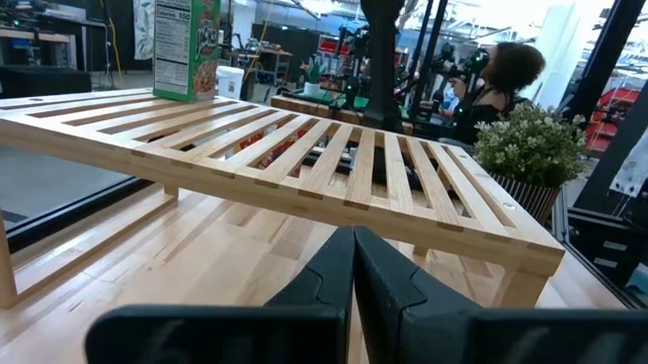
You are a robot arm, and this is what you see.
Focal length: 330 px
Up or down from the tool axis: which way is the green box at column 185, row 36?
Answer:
up
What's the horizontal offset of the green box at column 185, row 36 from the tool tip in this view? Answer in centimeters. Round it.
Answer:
left by 15
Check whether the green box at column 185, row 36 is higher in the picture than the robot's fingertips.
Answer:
yep
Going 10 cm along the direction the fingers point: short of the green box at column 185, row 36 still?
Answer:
yep
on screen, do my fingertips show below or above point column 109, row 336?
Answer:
above
